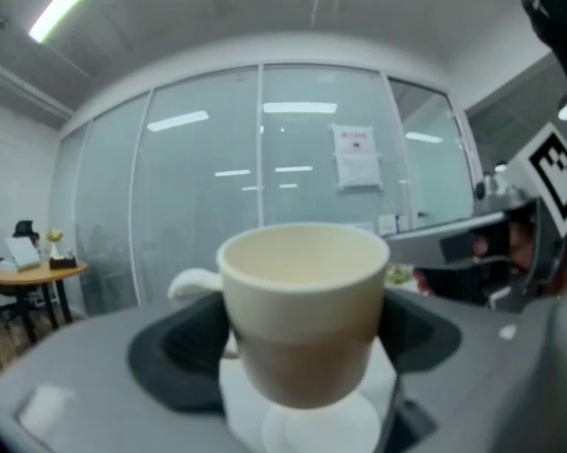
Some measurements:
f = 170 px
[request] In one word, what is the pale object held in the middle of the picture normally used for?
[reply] Drinking
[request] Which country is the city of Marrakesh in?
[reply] Marrakesh is in Morocco.
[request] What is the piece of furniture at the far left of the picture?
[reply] A wooden-topped table
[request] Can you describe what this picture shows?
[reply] A wide-angle view from a gripper shows a cream-coloured cup held up close in an office-like room with frosted glass panels and ceiling lights.
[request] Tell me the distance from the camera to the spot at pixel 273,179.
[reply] 102.2 cm
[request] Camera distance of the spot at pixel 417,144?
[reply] 132.8 cm
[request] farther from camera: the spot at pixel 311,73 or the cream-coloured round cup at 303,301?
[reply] the spot at pixel 311,73
